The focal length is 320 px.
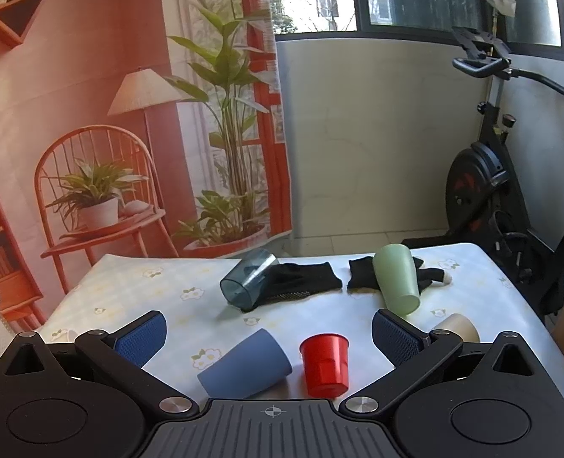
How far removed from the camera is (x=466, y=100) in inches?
48.83

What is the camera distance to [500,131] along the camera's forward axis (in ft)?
2.957

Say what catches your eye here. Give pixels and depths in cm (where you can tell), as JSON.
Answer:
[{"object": "cream cup", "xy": [456, 328]}, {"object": "see-through smoky teal cup", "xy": [248, 279]}, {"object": "pale green cup", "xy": [396, 279], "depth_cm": 45.8}, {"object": "exercise bike", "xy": [517, 205], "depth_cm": 84.9}, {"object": "matte blue plastic cup", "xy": [244, 366], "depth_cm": 34.0}, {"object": "small red ribbed cup", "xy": [325, 364], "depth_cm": 34.1}]

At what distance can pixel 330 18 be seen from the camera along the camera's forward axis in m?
1.236

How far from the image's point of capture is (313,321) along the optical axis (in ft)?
1.557

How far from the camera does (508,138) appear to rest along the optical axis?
110.0 cm

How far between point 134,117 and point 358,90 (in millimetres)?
928

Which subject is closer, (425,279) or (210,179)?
(425,279)

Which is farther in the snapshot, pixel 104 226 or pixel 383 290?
pixel 104 226

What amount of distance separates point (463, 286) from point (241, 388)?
1.374 feet

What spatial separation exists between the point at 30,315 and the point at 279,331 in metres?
0.958

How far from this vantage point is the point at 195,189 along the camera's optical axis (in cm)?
104.5

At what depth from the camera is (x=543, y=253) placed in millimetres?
717

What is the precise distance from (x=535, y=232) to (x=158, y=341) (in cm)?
109.8

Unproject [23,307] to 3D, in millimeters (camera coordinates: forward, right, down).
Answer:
(796, -889, 266)

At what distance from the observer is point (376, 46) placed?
3.839ft

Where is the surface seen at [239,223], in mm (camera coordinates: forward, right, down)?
(1174, -159, -21)

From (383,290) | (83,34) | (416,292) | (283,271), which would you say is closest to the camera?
(416,292)
